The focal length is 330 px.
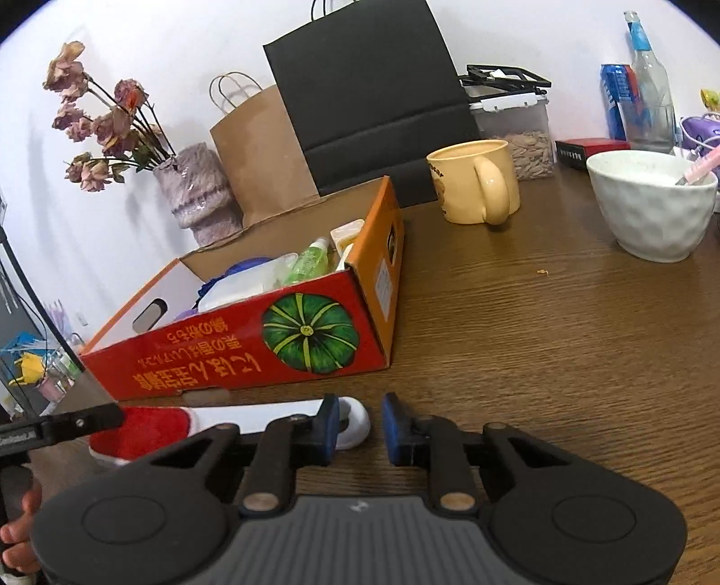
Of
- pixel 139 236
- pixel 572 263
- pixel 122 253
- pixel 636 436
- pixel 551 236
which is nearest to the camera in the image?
pixel 636 436

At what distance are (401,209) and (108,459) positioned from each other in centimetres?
45.1

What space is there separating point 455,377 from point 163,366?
21.9 cm

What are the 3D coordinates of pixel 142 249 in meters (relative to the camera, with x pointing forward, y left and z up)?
(0.848, 0.668, 0.229)

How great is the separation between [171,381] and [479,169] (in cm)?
33.0

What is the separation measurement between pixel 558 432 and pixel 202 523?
0.462ft

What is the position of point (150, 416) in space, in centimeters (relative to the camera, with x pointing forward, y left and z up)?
(18.6, 14.0, -6.1)

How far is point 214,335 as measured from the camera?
20.2cm

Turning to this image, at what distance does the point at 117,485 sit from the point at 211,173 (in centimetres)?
65.7

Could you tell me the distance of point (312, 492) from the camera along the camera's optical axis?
148 millimetres

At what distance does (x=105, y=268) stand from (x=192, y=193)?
0.753 metres

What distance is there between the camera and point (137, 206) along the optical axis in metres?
0.750

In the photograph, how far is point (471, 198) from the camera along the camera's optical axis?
31.1 centimetres

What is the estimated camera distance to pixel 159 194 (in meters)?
0.707

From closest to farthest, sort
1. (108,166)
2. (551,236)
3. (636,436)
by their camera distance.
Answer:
(636,436), (551,236), (108,166)

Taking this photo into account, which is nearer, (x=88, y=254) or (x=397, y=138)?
(x=397, y=138)

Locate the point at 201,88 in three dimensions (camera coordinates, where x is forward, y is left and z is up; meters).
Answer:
(0.506, 0.330, 0.488)

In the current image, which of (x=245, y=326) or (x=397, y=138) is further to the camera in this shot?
(x=397, y=138)

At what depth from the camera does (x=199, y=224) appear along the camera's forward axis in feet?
1.940

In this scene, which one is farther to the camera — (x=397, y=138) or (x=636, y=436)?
(x=397, y=138)

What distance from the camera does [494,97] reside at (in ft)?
1.101

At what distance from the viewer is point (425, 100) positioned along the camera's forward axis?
14.27 inches

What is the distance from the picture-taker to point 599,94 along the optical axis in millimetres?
342
